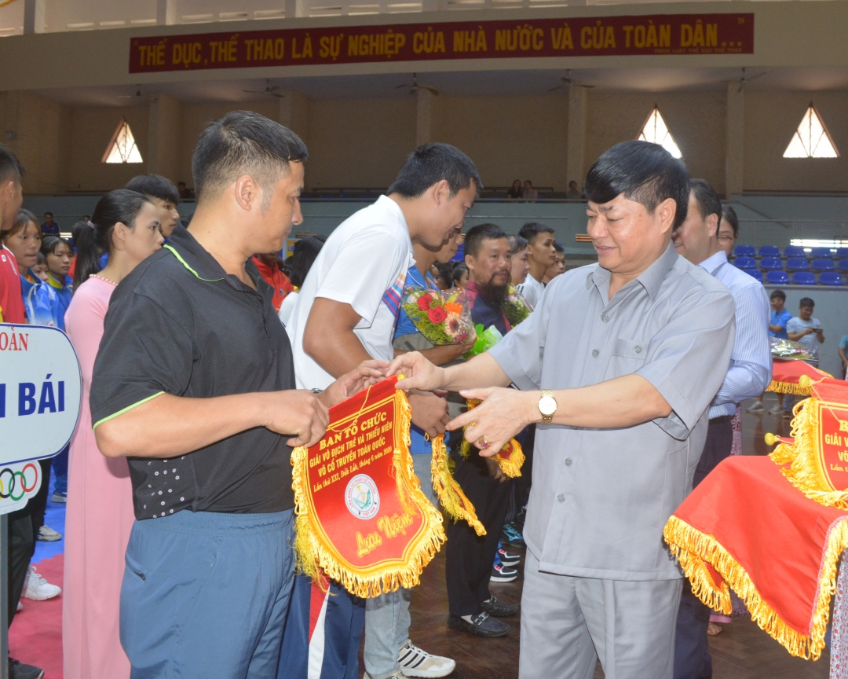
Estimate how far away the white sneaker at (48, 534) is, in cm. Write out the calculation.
Edge pixels: (37, 536), (62, 536)
Real size across the line of sight ≈ 13.8 cm
Size in pixels = 62 − 37 = 25 px
Focal length ≈ 720 px
Distance from the camera = focal length × real size / size in pixels = 720 × 13.8 / 25 = 397.4 cm
